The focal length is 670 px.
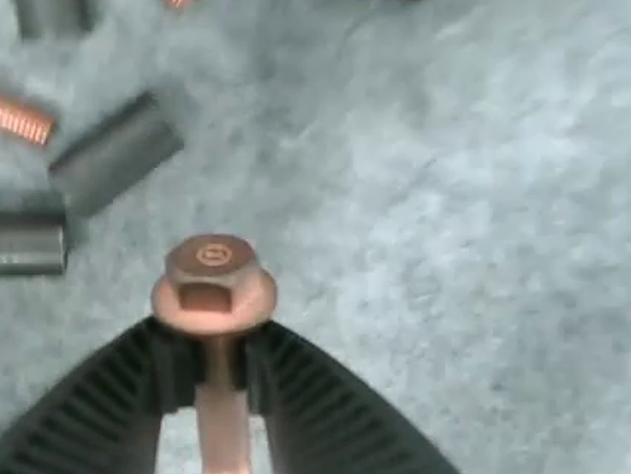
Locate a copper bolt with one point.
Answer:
[213, 283]

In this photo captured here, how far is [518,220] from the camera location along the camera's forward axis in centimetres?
22.9

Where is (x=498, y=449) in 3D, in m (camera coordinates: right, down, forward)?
(0.066, 0.078, 0.256)

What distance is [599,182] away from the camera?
0.233m

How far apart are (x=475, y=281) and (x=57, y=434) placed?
0.166 metres

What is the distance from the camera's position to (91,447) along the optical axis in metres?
0.092

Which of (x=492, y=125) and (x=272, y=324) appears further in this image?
(x=492, y=125)

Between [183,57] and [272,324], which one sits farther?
[183,57]

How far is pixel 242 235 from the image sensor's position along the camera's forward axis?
8.03 inches

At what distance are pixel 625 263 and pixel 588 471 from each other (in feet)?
0.276

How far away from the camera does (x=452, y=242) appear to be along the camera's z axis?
0.225 meters

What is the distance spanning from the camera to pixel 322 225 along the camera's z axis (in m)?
0.210

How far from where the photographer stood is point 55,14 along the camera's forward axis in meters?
0.157

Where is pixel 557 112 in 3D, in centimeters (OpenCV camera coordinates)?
(7.6, -4.0, 22.1)

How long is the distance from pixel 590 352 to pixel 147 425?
19.6cm

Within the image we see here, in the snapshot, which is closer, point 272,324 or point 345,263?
point 272,324

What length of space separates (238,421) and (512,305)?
0.138 meters

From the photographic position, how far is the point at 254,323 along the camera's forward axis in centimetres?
11.9
